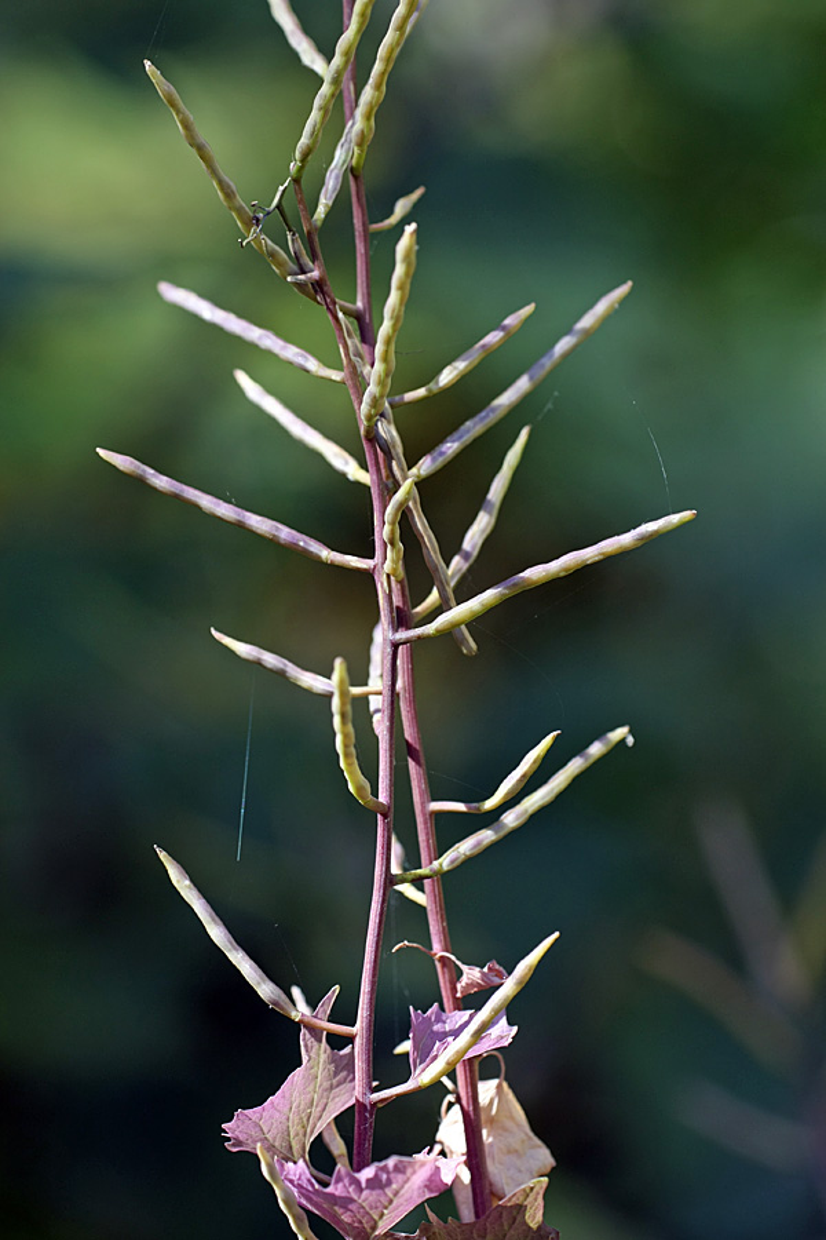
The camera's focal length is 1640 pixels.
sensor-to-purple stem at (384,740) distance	26 centimeters
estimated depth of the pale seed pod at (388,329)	25 centimeters
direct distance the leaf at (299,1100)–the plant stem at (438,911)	4 centimeters
